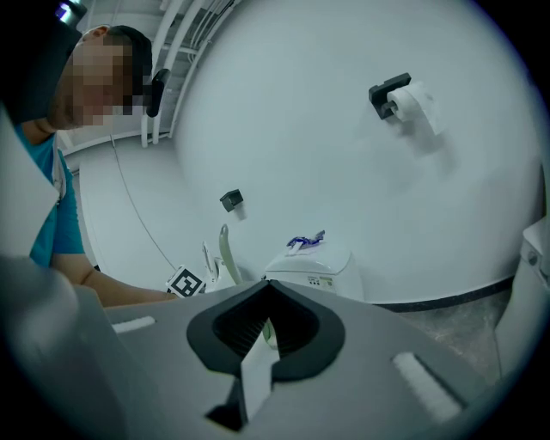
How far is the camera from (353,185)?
0.51m

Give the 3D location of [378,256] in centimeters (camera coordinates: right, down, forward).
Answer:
(51.8, 19.5, 52.5)

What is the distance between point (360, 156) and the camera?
1.484 ft

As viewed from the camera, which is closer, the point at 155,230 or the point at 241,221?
the point at 241,221

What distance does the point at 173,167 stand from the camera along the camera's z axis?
5.412 ft

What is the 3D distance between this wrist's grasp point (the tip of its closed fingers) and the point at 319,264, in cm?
35.4

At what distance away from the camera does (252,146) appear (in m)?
0.77

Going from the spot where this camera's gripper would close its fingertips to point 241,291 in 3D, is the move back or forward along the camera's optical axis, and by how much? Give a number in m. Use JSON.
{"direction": "back", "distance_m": 0.019}

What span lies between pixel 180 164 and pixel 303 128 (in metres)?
1.97

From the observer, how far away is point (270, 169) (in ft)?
2.49

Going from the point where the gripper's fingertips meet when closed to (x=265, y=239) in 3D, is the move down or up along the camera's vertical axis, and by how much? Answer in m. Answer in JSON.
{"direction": "down", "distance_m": 0.123}

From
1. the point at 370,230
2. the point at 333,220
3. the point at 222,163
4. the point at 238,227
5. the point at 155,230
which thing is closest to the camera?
the point at 370,230

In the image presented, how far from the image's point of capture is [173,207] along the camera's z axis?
5.111 ft

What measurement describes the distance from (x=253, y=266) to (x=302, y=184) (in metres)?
1.00

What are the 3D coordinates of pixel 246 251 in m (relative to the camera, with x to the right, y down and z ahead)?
(-0.273, 0.343, 1.257)

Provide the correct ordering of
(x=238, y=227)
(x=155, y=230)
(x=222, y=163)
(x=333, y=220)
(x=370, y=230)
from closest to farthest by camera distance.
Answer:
(x=370, y=230) → (x=333, y=220) → (x=222, y=163) → (x=238, y=227) → (x=155, y=230)

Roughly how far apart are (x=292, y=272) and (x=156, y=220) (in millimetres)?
1854

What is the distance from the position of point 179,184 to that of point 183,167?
26.6cm

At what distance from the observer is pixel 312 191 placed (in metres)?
0.64

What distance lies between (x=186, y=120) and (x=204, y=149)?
66.3cm

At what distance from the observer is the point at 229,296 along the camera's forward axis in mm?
79

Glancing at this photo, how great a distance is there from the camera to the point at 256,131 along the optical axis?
2.336 feet

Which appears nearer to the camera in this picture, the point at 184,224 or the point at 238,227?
the point at 238,227

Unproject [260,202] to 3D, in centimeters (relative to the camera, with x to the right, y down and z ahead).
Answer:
(-8.9, -10.3, 90.3)

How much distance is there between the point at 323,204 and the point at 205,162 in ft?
3.96

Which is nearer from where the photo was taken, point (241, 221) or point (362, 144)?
point (362, 144)

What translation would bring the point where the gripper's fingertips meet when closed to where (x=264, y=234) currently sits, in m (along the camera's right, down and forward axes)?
(-0.065, 0.079, 0.887)
